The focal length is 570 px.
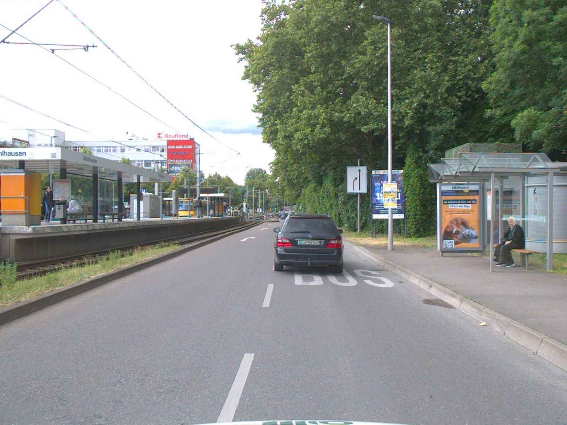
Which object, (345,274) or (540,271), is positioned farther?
(345,274)

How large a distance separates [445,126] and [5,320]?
27.1 metres

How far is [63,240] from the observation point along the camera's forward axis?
21.4m

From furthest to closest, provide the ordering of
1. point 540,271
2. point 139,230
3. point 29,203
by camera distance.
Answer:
point 139,230 → point 29,203 → point 540,271

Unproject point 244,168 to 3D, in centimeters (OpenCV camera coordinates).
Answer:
(-396, -432, 5810)

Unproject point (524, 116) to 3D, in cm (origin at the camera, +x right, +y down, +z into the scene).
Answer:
(1096, -416, 2611)

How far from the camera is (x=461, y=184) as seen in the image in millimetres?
17798

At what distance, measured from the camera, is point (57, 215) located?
25055 mm

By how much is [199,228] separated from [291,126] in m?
16.7

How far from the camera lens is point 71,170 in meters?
26.0

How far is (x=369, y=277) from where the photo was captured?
551 inches

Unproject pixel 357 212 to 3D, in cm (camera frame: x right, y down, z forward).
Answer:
(500, -2, 3905)

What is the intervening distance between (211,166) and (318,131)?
27090 mm

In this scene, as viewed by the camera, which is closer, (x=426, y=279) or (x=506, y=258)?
(x=426, y=279)

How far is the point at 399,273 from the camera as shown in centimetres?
1491

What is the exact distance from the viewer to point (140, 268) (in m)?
14.4

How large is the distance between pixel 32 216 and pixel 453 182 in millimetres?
15548

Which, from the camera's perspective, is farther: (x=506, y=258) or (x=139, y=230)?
(x=139, y=230)

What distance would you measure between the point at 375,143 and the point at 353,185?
5089mm

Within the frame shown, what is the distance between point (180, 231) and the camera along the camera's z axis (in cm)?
4090

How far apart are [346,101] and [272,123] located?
18.9 ft

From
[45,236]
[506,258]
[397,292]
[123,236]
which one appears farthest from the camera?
[123,236]

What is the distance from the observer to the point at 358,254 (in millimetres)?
21394
